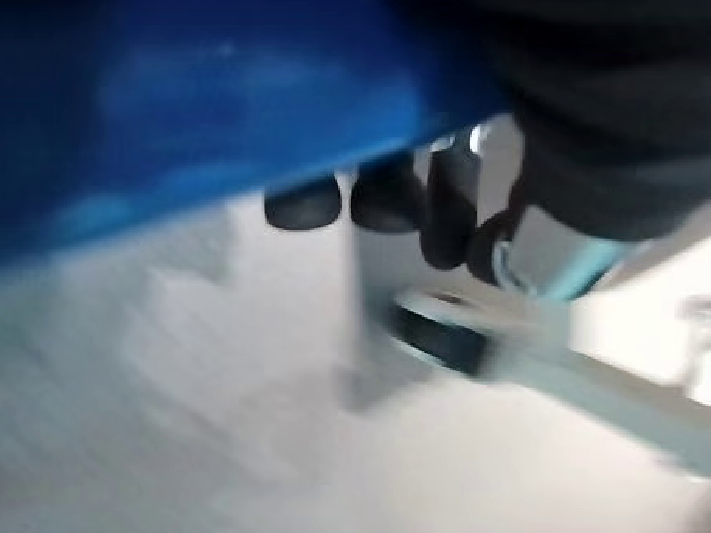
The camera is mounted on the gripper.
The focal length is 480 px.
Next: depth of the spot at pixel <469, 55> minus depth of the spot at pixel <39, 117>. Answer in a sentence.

Relative to the spot at pixel <39, 117>, the spot at pixel <469, 55> is further back by 0.025 m.

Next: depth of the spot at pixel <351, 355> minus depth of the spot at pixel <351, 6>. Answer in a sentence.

Relative to the spot at pixel <351, 6>, the spot at pixel <351, 355> is further back by 0.392 m.

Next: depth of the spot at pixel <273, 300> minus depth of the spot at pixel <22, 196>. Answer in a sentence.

Relative to the spot at pixel <22, 196>, the spot at pixel <273, 300> is further back by 0.335 m.

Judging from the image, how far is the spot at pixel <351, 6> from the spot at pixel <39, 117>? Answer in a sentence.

In the real scene, the spot at pixel <351, 6> and the spot at pixel <39, 117> are separated by 0.048 m, point to point.

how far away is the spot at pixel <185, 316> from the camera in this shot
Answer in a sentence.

The spot at pixel <185, 316> has a depth from the camera of 0.378 m.

